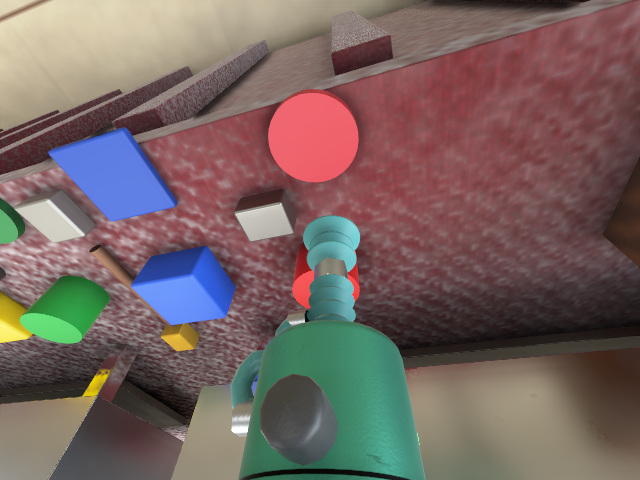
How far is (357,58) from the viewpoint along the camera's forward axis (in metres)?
0.261

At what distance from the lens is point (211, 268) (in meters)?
0.334

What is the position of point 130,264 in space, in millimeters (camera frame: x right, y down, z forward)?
(-242, 31, 363)

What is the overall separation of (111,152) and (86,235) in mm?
138

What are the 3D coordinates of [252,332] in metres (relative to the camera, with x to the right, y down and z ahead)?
(-0.109, 0.149, 0.457)

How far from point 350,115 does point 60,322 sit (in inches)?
16.23

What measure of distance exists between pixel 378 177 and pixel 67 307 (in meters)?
0.404

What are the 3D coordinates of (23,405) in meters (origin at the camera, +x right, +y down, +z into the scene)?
(-0.424, 0.237, 0.406)

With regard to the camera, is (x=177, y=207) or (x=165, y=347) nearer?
(x=177, y=207)

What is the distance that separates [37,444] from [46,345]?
21.5cm

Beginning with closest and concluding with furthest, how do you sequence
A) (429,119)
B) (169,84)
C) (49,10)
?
(429,119) < (169,84) < (49,10)

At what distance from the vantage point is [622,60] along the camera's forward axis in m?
0.206

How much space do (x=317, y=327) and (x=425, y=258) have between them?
298 millimetres

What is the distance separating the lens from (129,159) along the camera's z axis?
0.258m

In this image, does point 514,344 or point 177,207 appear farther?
point 514,344

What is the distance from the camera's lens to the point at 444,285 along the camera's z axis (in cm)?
36.9

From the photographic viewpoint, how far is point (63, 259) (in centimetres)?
36.0

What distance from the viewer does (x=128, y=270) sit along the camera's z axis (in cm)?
37.0

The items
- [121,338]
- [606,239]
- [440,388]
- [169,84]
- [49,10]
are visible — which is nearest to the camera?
[440,388]

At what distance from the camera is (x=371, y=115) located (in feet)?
0.774

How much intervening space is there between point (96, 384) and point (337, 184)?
490mm

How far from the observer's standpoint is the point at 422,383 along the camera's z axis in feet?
0.955

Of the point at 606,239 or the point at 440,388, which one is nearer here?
the point at 440,388
